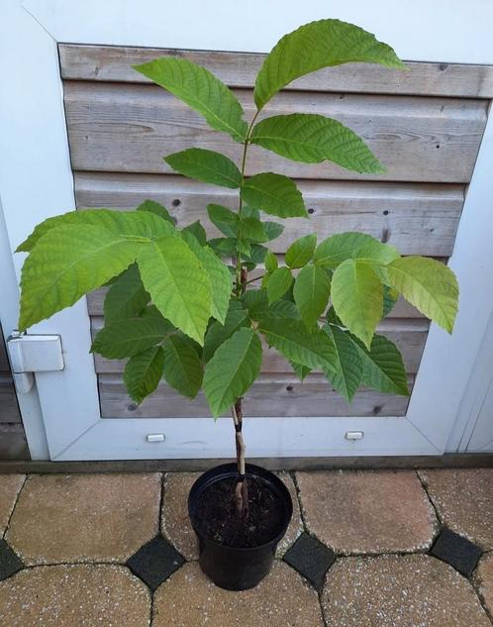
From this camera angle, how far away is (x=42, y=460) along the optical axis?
1.56m

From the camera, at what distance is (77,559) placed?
1308 mm

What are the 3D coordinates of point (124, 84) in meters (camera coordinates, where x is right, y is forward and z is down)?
(-0.27, 1.04, -0.51)

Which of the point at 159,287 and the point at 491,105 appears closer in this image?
the point at 159,287

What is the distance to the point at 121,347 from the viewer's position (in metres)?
0.85

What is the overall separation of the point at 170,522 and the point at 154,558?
0.11m

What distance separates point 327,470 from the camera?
1.62m

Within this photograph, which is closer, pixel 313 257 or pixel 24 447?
pixel 313 257

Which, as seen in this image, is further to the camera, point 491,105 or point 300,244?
point 491,105

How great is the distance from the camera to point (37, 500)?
147 centimetres

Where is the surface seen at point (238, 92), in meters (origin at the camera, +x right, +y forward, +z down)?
(-0.02, 1.06, -0.50)

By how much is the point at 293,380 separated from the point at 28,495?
2.98 ft

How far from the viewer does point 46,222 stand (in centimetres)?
59

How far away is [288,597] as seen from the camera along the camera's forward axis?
1241 mm

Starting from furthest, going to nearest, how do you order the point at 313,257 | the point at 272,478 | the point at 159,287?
1. the point at 272,478
2. the point at 313,257
3. the point at 159,287

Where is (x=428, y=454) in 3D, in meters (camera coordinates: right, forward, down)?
(0.62, 1.62, 0.48)

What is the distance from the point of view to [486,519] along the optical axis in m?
1.46

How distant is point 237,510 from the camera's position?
4.07ft

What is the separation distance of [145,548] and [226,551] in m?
0.32

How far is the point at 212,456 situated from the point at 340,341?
0.91 meters

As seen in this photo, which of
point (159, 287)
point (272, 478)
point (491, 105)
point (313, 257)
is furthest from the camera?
point (272, 478)

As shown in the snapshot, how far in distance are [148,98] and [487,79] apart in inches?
30.3

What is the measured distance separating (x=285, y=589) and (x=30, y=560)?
0.71 meters
